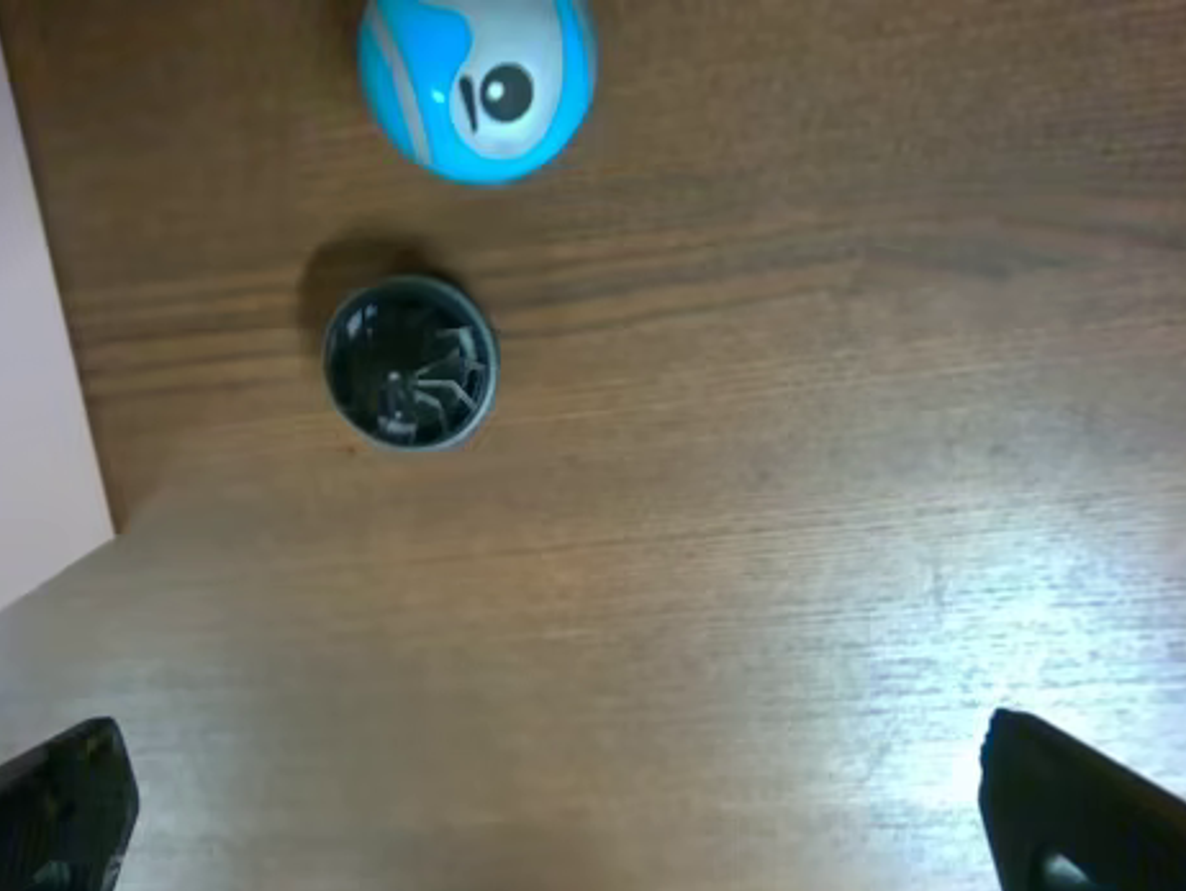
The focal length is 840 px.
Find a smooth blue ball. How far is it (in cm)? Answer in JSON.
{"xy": [476, 65], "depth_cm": 18.8}
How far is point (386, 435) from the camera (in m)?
0.253
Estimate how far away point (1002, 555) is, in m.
0.273
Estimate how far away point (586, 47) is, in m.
0.201
